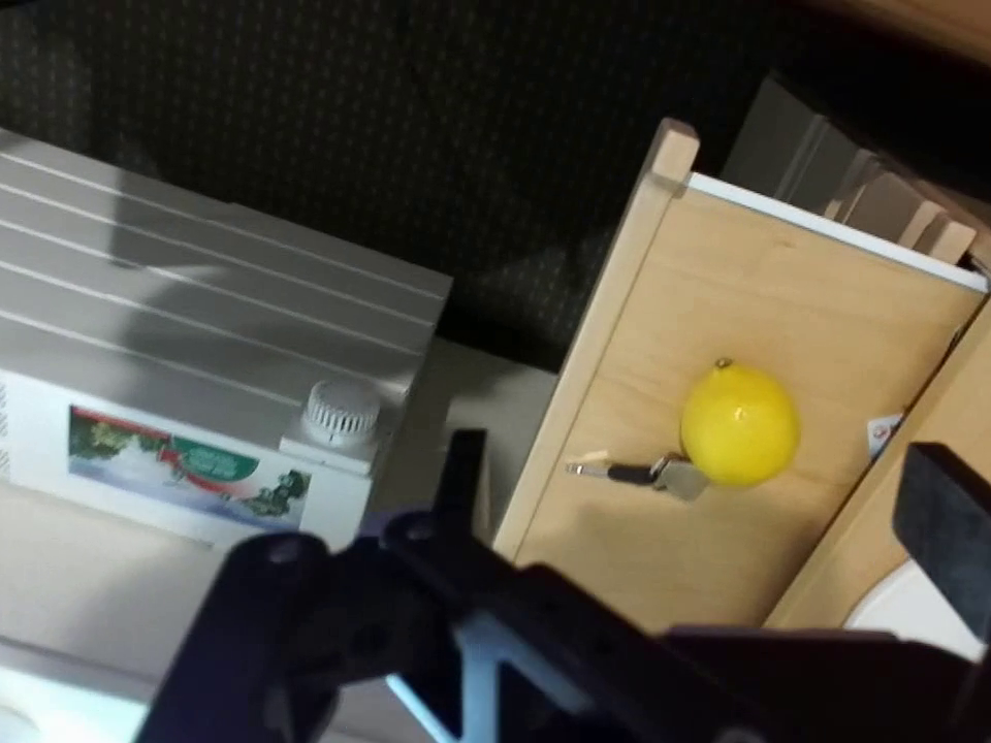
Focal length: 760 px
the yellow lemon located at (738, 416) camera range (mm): 443
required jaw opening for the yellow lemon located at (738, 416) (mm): 72
